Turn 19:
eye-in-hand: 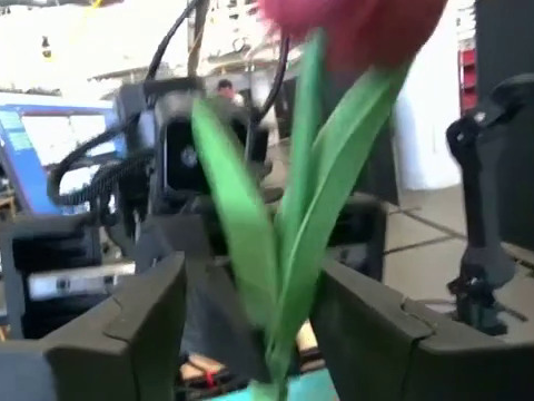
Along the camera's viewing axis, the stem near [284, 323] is ten centimetres out.
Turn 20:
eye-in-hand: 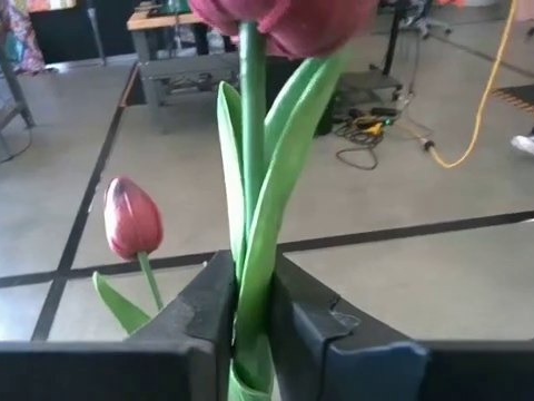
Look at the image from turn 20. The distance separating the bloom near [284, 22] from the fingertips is seven centimetres.
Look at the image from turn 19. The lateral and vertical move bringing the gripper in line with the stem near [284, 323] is one centimetre right and one centimetre down.
